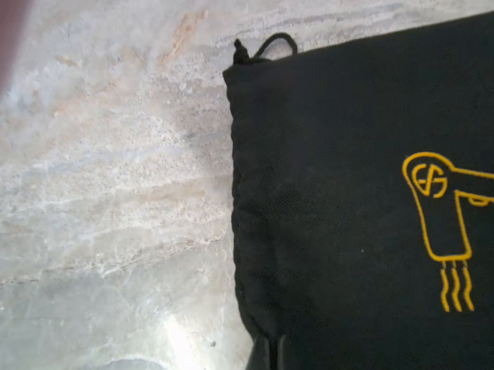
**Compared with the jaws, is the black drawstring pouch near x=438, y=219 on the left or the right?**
right

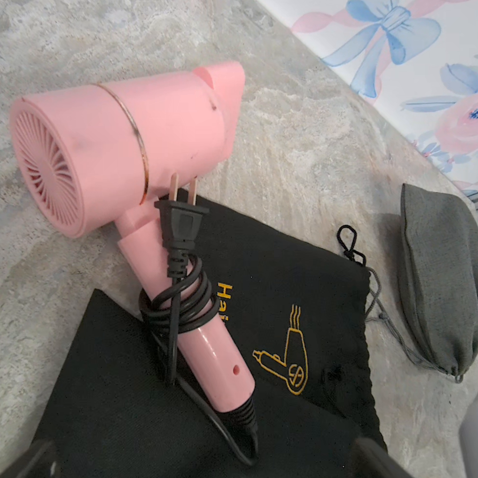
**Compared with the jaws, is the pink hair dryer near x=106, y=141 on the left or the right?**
left

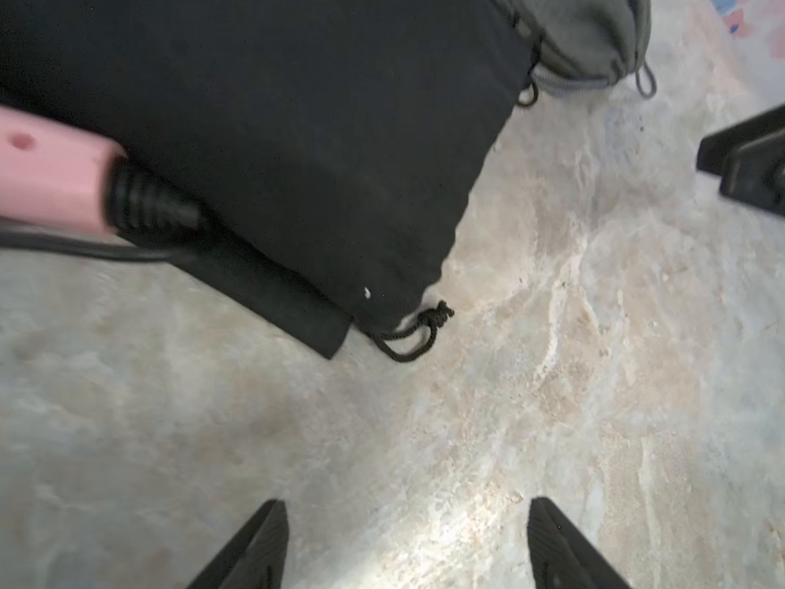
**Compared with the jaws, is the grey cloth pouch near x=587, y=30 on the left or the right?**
right

